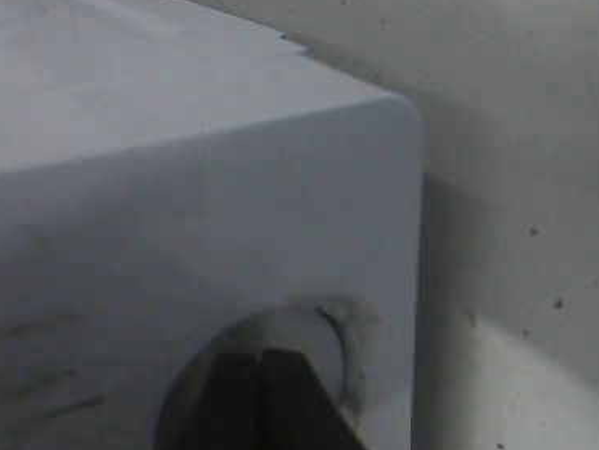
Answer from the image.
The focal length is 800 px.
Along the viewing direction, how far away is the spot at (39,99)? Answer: 112 millimeters
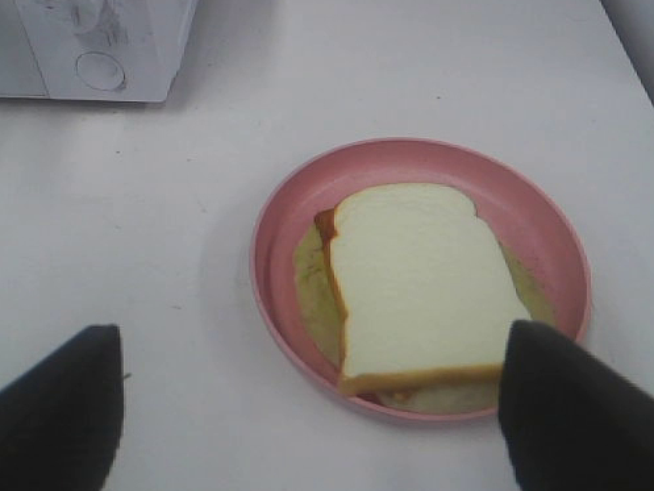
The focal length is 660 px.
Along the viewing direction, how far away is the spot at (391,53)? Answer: 586 millimeters
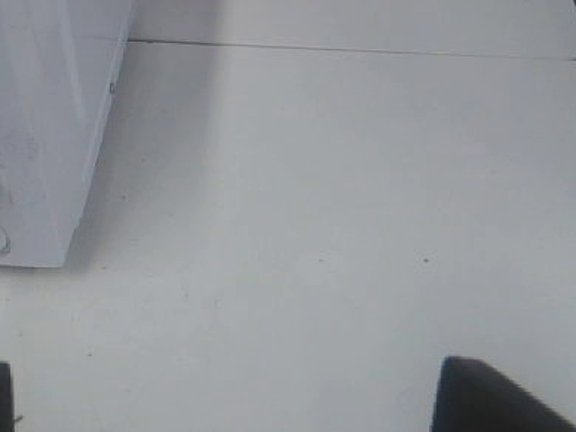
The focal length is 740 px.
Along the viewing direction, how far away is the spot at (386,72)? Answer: 602 millimeters
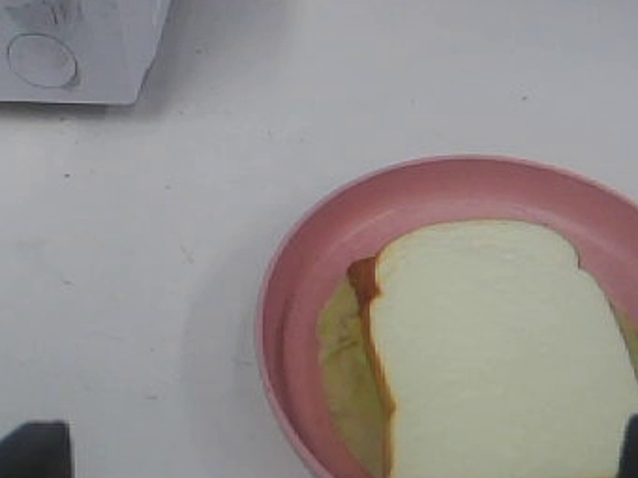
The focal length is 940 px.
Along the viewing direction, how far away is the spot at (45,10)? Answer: 481 millimeters
